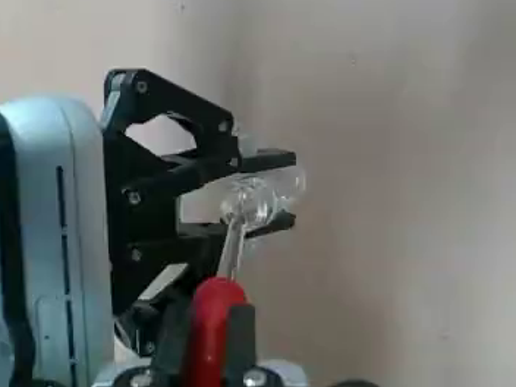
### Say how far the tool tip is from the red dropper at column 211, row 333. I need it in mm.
15 mm

